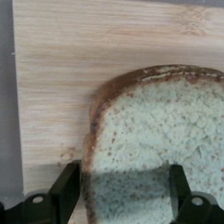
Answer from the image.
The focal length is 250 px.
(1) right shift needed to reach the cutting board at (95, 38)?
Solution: No
